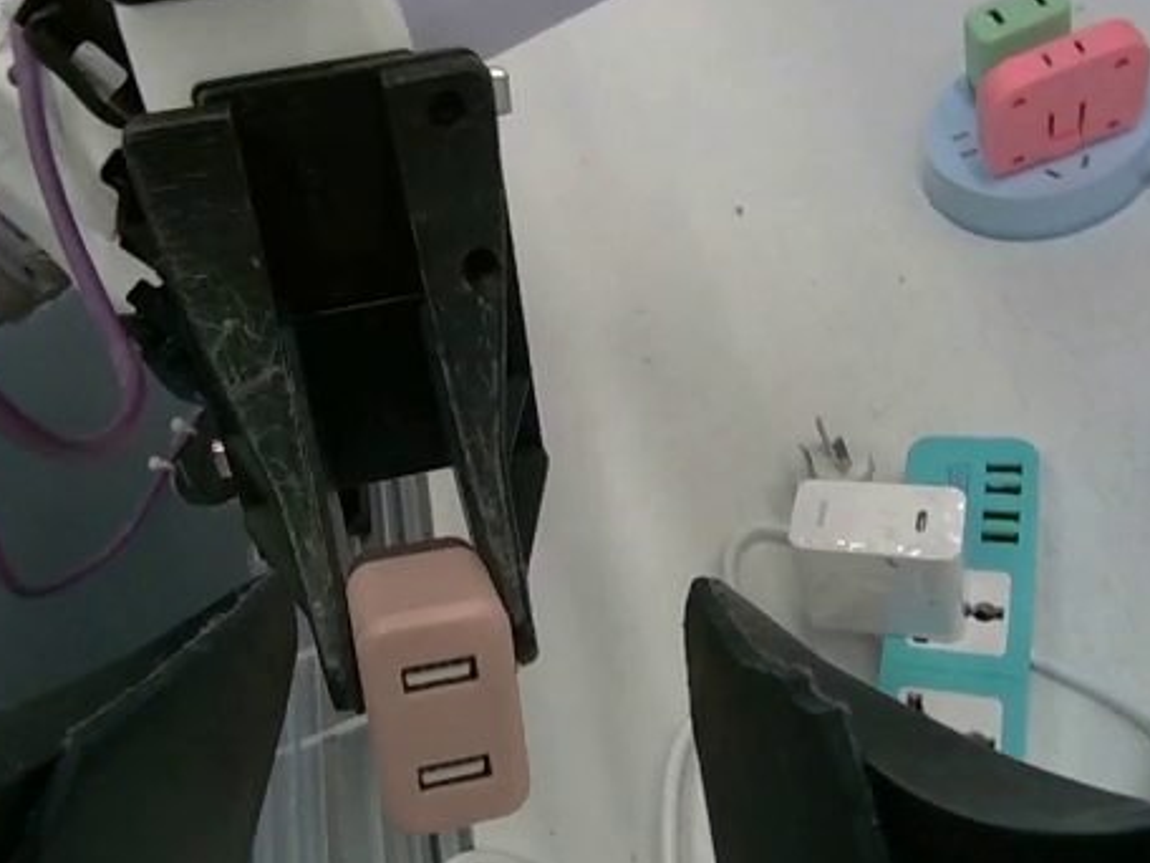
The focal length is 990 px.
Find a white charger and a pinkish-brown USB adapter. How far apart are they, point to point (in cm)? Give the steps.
White charger: pixel (878, 546), depth ≈ 32.0 cm
Pinkish-brown USB adapter: pixel (432, 624), depth ≈ 16.2 cm
Difference across the image ≈ 12.9 cm
Depth difference = 32.0 - 16.2 = 15.8 cm
Total distance = √(difference across the image² + depth difference²) = √(12.9² + 15.8²) = 20.4 cm
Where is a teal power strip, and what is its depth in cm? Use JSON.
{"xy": [969, 680], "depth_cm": 34.1}
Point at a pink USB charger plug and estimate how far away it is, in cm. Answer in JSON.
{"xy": [1065, 94], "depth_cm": 40.9}
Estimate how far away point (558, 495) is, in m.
0.504
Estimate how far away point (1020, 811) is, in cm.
6.4
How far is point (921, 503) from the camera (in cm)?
32.4
